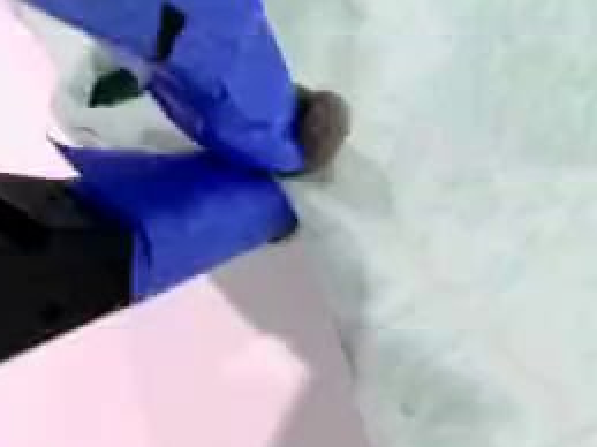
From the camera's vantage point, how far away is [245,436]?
15.8 centimetres

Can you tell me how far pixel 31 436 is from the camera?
0.193m

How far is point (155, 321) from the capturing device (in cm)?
17.6

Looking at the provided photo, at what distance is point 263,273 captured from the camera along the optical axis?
16.2 centimetres

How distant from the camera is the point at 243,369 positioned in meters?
0.161
